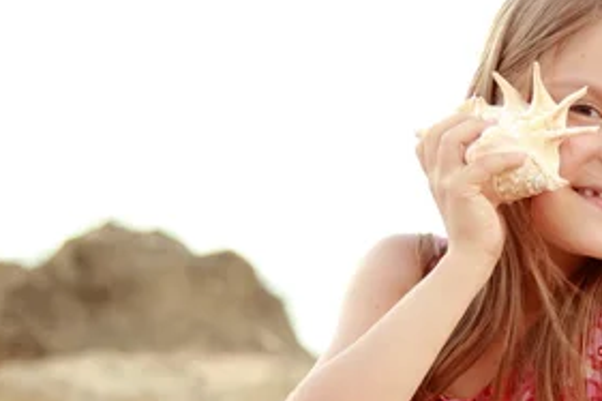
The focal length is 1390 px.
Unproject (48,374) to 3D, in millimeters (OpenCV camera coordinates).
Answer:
(-1478, 1020, 8273)

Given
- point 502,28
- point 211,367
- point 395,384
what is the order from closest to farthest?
point 395,384
point 502,28
point 211,367

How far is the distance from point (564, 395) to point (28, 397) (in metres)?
5.73

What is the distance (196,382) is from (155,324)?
99 cm

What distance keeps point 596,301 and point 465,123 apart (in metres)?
0.44

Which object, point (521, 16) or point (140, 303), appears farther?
point (140, 303)

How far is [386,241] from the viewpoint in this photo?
8.94 feet

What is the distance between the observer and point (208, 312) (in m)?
9.30

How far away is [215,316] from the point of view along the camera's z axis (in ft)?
30.5

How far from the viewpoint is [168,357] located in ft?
29.3

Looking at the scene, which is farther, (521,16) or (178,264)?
(178,264)

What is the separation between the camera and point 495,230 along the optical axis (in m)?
2.42

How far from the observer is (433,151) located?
2533 millimetres

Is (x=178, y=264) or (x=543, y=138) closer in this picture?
(x=543, y=138)

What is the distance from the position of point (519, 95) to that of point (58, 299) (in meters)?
7.20

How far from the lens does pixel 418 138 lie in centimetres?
259

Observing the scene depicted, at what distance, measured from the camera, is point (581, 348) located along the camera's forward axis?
259 cm

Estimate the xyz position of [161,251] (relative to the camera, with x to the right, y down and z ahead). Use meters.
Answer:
(-0.93, 0.35, 9.41)

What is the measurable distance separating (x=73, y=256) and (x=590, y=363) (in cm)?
718

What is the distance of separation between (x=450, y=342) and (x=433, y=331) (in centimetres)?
37

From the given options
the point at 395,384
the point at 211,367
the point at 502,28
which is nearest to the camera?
the point at 395,384

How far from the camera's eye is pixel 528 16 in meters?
2.70

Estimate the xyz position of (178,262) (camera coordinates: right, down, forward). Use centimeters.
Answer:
(-81, 42, 937)
